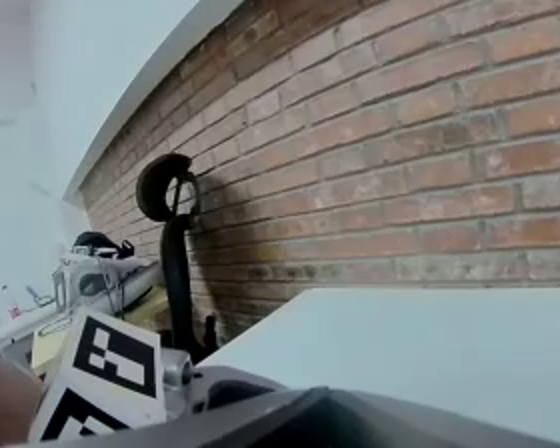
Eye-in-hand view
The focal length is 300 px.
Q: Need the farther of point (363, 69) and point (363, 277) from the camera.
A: point (363, 277)
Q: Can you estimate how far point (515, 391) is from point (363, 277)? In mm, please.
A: 402 millimetres
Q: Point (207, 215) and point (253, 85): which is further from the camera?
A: point (207, 215)
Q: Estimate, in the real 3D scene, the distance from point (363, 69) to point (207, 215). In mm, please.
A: 644 millimetres
